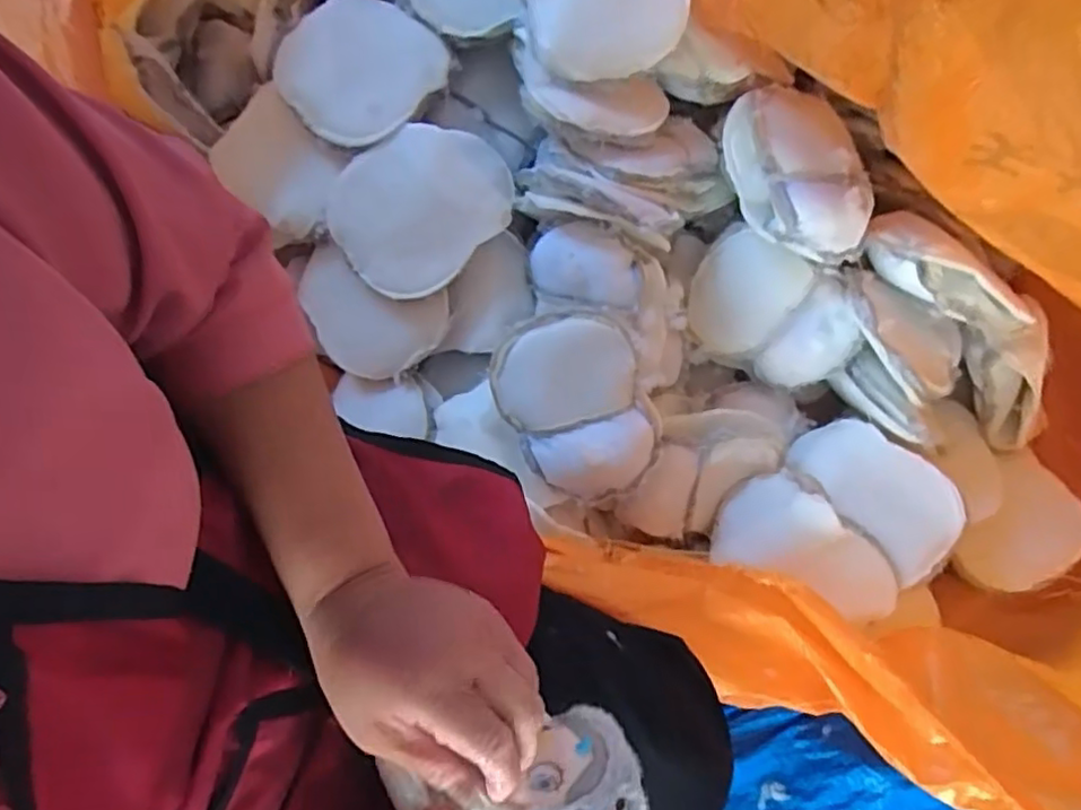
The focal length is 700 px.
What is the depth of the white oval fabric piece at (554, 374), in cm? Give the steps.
Opposite edges: (490, 374), (637, 374)
Actual span ≈ 14.1 cm
Apparent span = 637 − 490 = 147 px
Distance from the camera = focal length × actual span ÷ apparent span = 700 × 14.1 ÷ 147 = 67.1 cm
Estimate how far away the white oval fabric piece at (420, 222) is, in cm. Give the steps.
Opposite edges: (354, 271), (487, 143)
Actual span ≈ 18.2 cm
Apparent span = √((487 − 354)² + (271 − 143)²) = 185 px
Distance from the camera = focal length × actual span ÷ apparent span = 700 × 18.2 ÷ 185 = 68.9 cm
